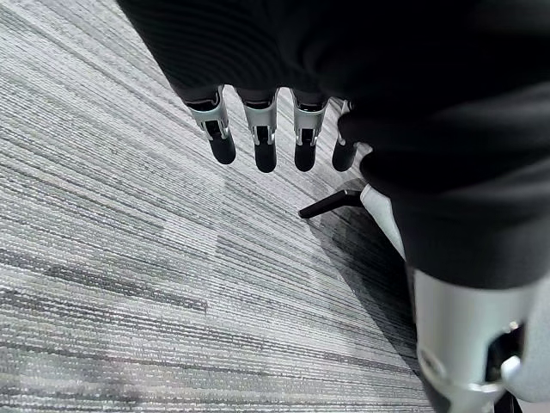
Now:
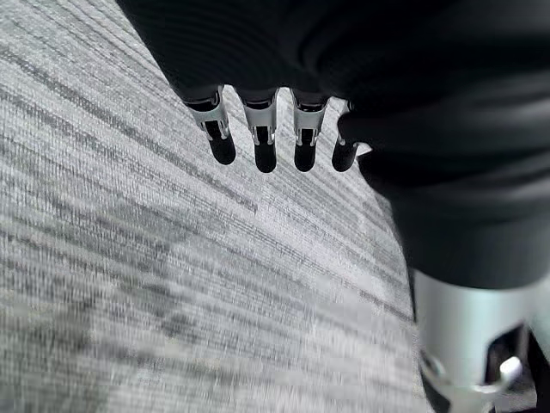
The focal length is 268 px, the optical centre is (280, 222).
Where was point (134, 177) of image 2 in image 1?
[63, 323]
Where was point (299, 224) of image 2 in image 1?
[252, 306]
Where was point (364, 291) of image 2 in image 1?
[327, 351]
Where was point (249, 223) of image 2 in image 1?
[200, 325]
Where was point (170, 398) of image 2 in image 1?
out of view
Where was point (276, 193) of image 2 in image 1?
[224, 280]
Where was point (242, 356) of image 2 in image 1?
out of view
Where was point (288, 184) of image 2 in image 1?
[235, 266]
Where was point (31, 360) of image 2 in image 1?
out of view
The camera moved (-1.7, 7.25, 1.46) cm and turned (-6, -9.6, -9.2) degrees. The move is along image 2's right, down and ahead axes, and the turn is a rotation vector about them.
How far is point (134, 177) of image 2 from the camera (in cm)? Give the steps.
Same point in image 1: (63, 323)
Lens distortion: small
Corrected for the turn = (63, 323) rotated by (6, 9.6, 9.2) degrees = (124, 256)
Shift in y = 256 - 177 = 79 px
Pixels from centre = 256 - 222 = 34 px
Depth = (focal length × move down - pixels from centre × move ahead) / shift = (268 × 7.25 - 34 × 1.46) / 79 = (1943 - 49.64) / 79 = 1893.36 / 79 = 24.0 cm
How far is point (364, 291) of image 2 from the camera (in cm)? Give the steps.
Same point in image 1: (327, 351)
Lens distortion: small
Corrected for the turn = (327, 351) rotated by (6, 9.6, 9.2) degrees = (352, 331)
Shift in y = 331 - 291 = 40 px
Pixels from centre = 331 - 222 = 109 px
Depth = (focal length × move down - pixels from centre × move ahead) / shift = (268 × 7.25 - 109 × 1.46) / 40 = (1943 - 159.14) / 40 = 1783.86 / 40 = 44.6 cm
